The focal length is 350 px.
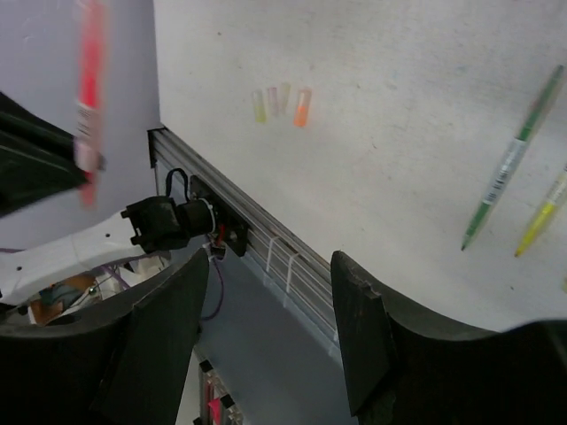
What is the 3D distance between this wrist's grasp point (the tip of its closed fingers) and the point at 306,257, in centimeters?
31.2

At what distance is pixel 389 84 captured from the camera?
29.5 centimetres

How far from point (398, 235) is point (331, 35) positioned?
0.660 ft

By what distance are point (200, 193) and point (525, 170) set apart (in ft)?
1.76

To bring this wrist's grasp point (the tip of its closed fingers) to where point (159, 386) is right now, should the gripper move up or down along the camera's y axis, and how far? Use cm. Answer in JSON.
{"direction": "down", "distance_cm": 2.9}

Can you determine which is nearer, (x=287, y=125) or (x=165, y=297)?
(x=165, y=297)

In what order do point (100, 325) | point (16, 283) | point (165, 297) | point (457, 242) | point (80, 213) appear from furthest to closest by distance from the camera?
point (80, 213)
point (16, 283)
point (457, 242)
point (165, 297)
point (100, 325)

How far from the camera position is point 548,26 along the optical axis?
0.20 metres

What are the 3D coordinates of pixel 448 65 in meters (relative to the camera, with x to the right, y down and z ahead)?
(0.121, -0.112, 0.252)

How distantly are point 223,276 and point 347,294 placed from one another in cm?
60.2

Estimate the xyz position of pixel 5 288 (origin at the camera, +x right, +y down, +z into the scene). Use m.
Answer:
(-0.376, 0.095, 0.464)

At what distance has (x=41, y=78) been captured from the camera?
2.076ft

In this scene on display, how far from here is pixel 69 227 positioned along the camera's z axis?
805 mm

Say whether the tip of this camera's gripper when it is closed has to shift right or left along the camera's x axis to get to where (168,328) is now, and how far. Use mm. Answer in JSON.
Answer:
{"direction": "left", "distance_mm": 27}

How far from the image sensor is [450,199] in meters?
0.28

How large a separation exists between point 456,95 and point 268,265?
36.0 centimetres

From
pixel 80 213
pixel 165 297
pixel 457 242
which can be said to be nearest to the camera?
pixel 165 297

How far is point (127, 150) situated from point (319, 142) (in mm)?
585

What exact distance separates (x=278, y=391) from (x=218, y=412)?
0.34 metres

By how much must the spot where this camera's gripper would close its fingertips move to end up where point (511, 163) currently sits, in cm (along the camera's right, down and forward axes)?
(15.8, -5.3, 7.9)

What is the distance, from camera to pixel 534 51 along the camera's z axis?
0.689 feet

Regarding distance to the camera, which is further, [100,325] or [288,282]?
[288,282]

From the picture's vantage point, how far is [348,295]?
110 mm

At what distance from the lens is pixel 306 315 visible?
19.08 inches

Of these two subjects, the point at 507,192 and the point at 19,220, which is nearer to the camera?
the point at 507,192

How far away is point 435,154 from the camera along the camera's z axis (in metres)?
0.28

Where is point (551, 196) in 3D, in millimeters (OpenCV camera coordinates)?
(171, -14, 219)
